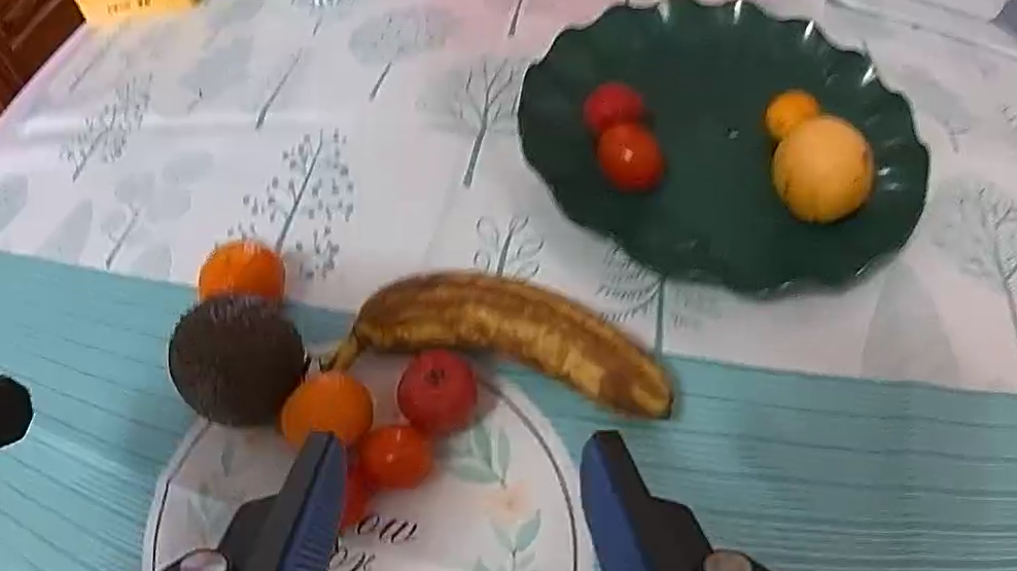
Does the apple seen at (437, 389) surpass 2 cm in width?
Yes

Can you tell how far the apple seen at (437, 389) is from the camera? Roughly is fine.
25 cm

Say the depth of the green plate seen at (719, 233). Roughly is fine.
30 cm

